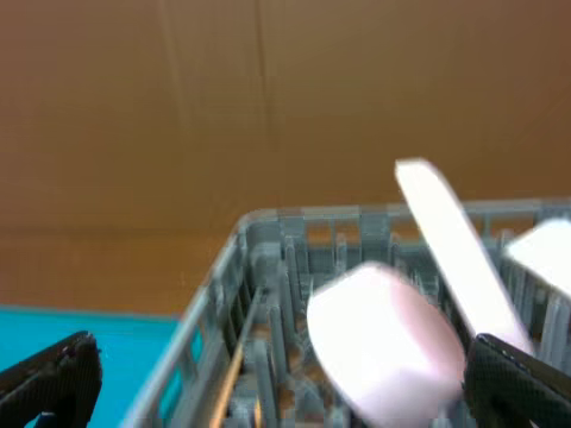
[INFO] the bowl at (382, 339) depth value: 23 centimeters
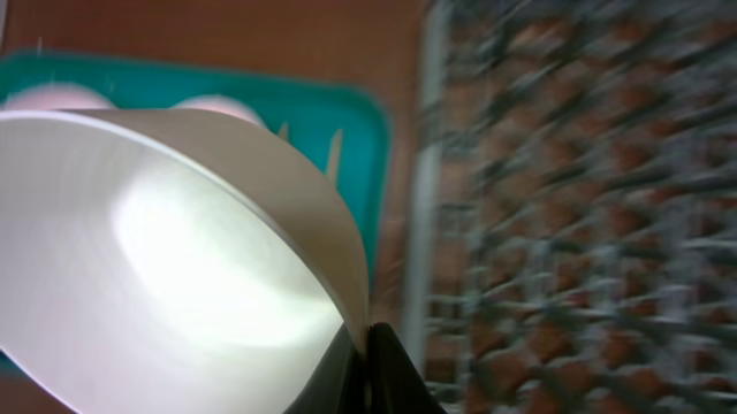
[INFO] the white bowl at (173, 265) depth value: 14 centimeters
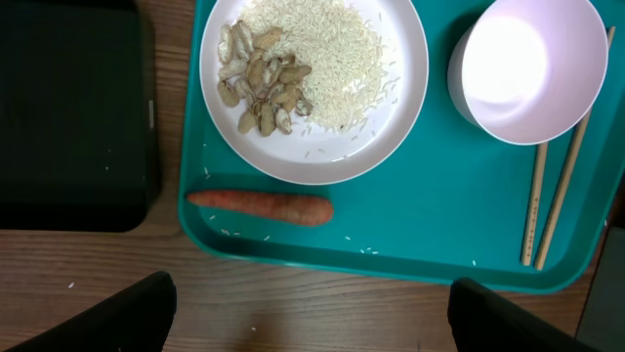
[INFO] the teal tray at (410, 215) depth value: 31 centimeters
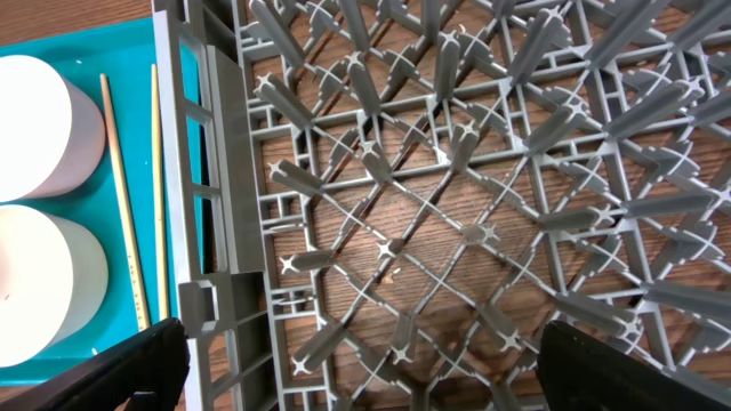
[INFO] the chopsticks at (127, 206) depth value: 31 centimeters
